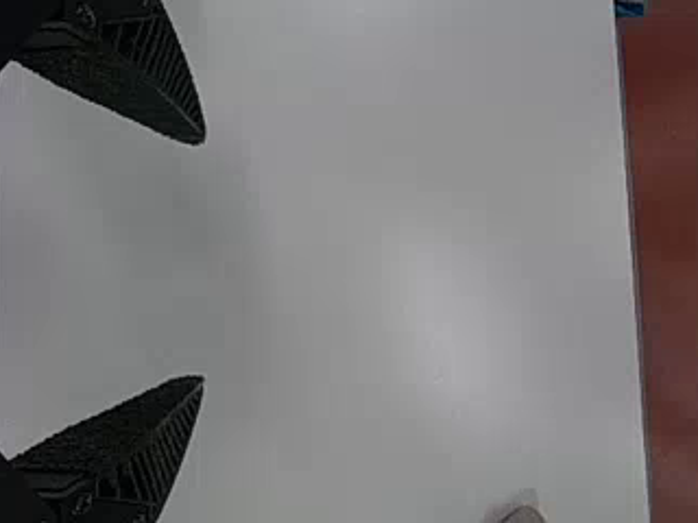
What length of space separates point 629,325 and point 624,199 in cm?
14.1

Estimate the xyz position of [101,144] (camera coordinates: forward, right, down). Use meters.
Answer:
(0.221, -0.110, -0.052)

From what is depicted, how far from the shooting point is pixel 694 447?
263.6 centimetres

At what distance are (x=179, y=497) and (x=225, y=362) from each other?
0.075m

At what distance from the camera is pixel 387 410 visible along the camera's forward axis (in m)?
0.325

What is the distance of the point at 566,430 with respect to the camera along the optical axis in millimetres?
447

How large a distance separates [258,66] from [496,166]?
0.630 feet

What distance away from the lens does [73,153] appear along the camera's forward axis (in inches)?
8.51

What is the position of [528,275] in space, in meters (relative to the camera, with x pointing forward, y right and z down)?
(0.390, 0.153, 0.012)

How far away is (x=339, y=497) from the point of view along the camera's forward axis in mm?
313

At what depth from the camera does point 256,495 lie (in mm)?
281

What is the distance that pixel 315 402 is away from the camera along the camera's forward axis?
29.5 cm

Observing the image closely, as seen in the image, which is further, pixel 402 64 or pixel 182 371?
pixel 402 64

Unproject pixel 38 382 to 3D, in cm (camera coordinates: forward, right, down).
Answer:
(22.0, -13.6, 5.3)

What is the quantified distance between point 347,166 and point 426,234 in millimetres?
77

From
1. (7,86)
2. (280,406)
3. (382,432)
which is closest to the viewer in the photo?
(7,86)

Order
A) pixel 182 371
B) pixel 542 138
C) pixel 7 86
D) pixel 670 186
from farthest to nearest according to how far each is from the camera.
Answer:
pixel 670 186, pixel 542 138, pixel 182 371, pixel 7 86

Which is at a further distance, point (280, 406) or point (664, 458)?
point (664, 458)

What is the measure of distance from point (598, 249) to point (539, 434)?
0.186 m

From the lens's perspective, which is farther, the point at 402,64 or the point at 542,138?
the point at 542,138

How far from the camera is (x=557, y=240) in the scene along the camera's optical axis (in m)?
0.404

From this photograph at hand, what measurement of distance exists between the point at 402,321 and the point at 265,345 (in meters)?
0.098

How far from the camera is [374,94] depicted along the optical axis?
0.291 metres
